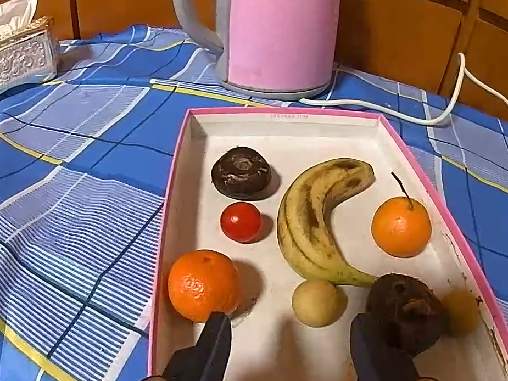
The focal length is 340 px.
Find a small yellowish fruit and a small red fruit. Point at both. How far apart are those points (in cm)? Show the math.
Small yellowish fruit: pixel (317, 303), depth ≈ 17.0 cm
Small red fruit: pixel (241, 219), depth ≈ 20.5 cm
Gap in the image plane ≈ 6.3 cm
Depth gap = 20.5 - 17.0 = 3.5 cm
Total distance = √(gap in the image plane² + depth gap²) = √(6.3² + 3.5²) = 7.2 cm
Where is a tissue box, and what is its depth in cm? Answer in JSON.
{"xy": [24, 55], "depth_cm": 34.9}
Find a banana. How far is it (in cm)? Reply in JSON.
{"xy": [308, 246], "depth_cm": 19.4}
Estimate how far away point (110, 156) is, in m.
0.276
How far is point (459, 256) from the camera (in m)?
0.205
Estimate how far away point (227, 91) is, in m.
0.356
